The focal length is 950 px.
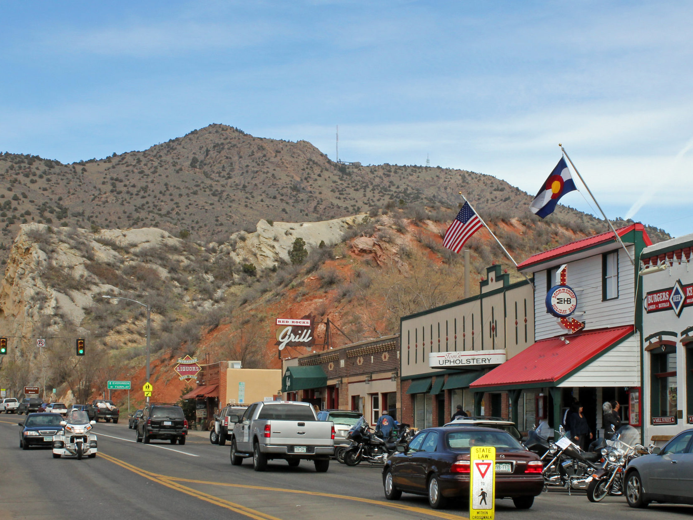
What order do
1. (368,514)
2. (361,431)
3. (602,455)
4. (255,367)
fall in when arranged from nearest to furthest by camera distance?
(368,514) < (602,455) < (361,431) < (255,367)

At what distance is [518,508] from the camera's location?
1632cm

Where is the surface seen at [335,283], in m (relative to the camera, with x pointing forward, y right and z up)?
(76.64, -0.90, -1.85)

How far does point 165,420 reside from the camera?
4357cm

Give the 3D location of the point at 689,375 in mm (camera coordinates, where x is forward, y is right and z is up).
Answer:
(23492, 8617, -2915)

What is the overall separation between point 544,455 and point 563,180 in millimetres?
9683

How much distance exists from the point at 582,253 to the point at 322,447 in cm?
981

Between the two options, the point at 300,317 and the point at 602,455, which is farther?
the point at 300,317

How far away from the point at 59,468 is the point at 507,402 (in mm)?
14553

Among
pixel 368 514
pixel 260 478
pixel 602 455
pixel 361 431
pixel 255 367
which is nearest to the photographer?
pixel 368 514

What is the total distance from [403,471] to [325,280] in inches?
2353

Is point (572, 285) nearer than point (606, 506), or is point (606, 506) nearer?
point (606, 506)

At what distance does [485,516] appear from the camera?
464 inches

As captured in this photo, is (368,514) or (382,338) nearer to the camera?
(368,514)

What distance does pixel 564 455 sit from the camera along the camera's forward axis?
19.9 metres

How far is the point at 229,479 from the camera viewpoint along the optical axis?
23.2m

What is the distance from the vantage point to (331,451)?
26.5 m

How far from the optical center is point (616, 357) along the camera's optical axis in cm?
2580

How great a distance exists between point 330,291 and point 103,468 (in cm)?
4852

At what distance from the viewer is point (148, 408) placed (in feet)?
150

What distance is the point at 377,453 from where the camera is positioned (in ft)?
97.4

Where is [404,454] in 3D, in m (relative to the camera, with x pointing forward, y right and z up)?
(17.66, 1.07, -3.61)

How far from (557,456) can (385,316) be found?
158 ft
